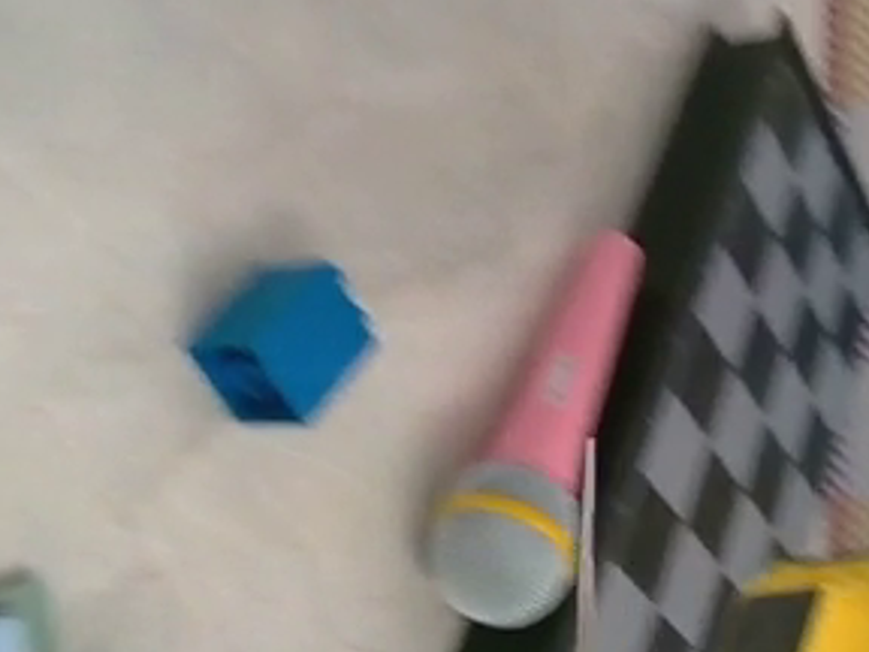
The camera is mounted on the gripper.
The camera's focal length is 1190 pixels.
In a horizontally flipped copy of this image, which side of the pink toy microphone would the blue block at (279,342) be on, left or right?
right

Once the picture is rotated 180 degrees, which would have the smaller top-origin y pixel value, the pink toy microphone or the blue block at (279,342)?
the pink toy microphone

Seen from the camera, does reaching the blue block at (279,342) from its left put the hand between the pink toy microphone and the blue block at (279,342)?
no

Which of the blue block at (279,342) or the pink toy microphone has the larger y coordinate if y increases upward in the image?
the blue block

